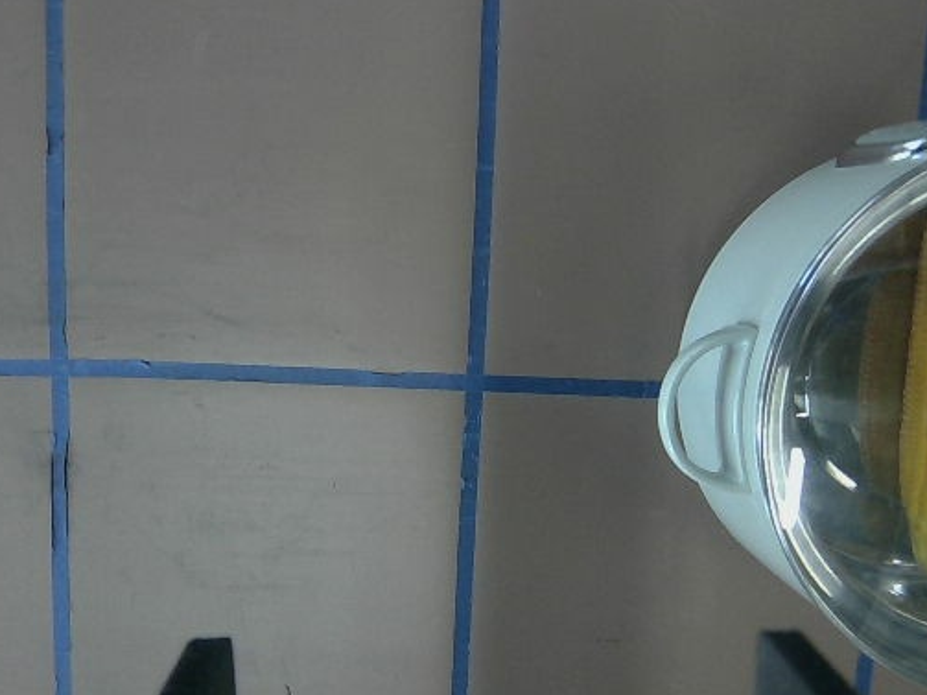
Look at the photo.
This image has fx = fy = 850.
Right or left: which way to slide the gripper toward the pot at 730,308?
right

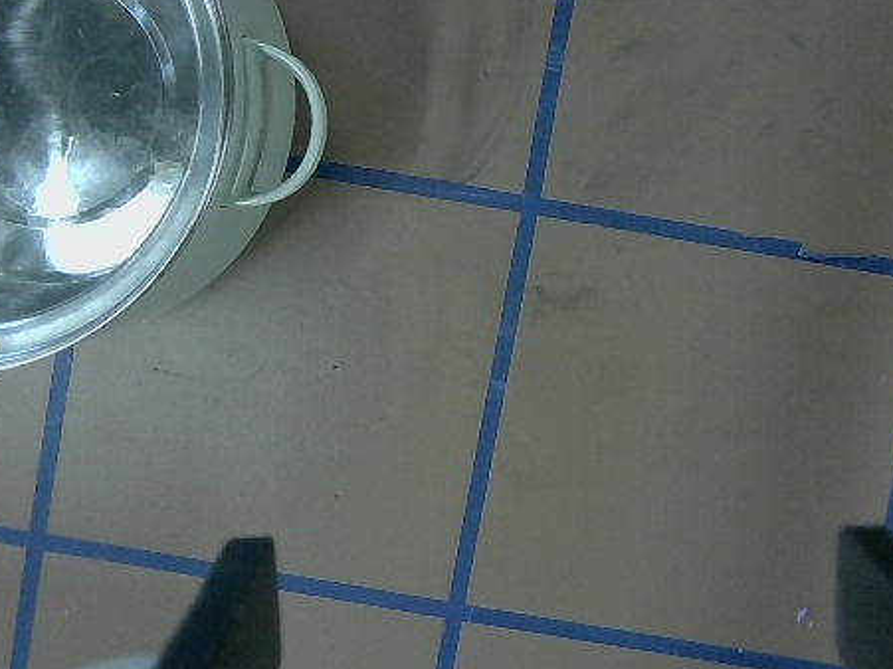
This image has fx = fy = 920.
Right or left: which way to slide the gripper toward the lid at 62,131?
left

